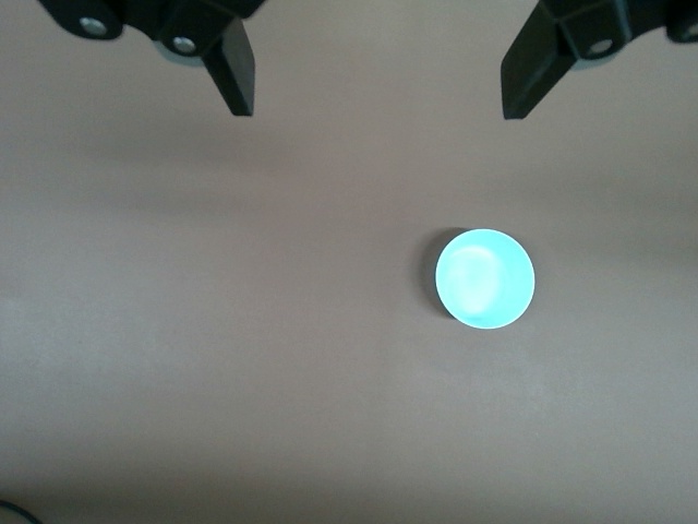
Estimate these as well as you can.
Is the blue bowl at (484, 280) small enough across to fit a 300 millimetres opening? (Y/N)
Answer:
Y
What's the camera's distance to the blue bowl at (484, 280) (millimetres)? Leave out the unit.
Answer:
538
